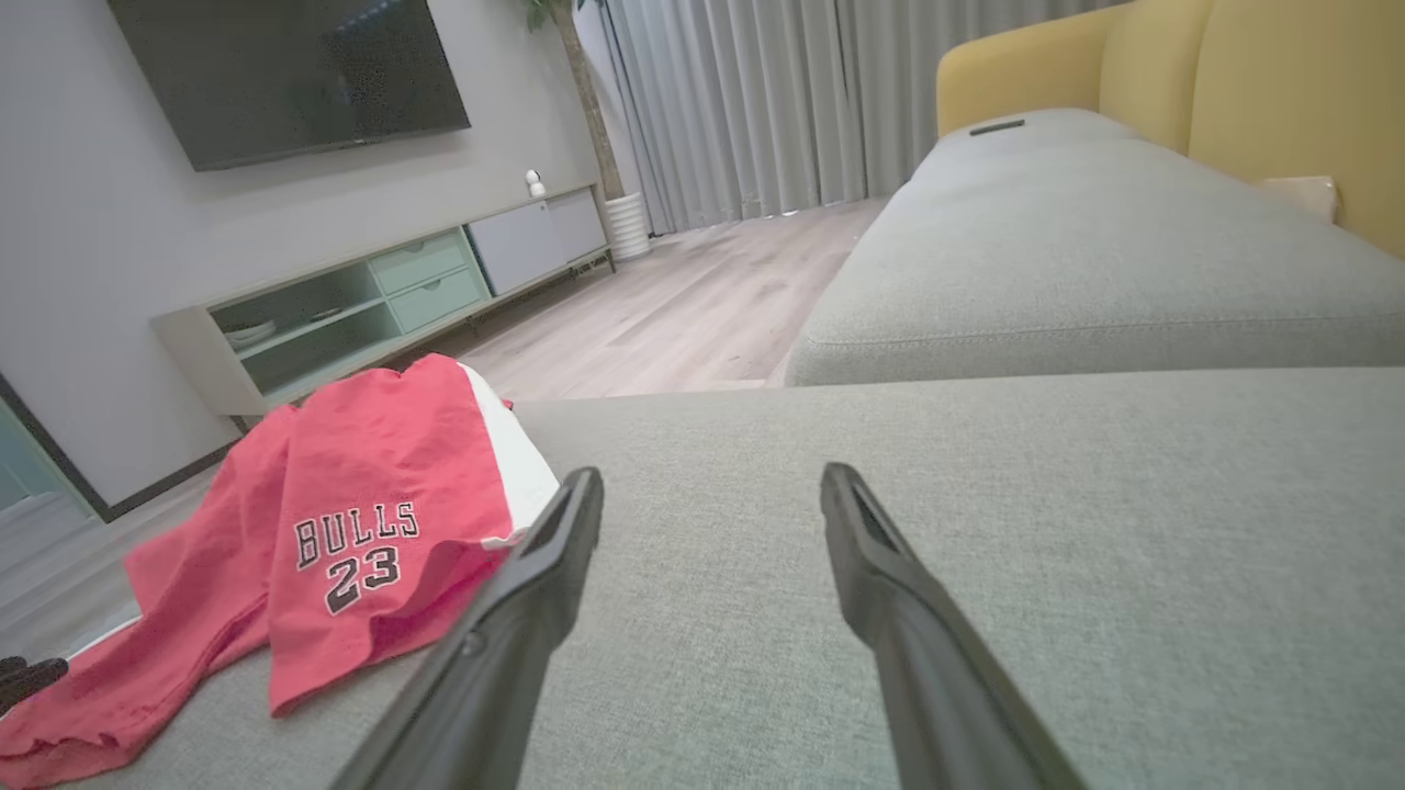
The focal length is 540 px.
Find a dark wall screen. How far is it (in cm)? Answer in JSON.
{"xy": [285, 72], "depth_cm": 186.7}
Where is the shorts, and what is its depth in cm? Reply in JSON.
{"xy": [363, 471], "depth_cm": 30.6}
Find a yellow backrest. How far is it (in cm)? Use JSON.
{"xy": [1206, 76], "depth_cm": 100.1}
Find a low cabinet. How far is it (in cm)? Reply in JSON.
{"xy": [383, 302], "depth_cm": 198.9}
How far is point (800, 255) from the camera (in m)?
2.462
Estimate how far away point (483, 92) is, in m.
2.741
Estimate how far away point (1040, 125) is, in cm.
153.5
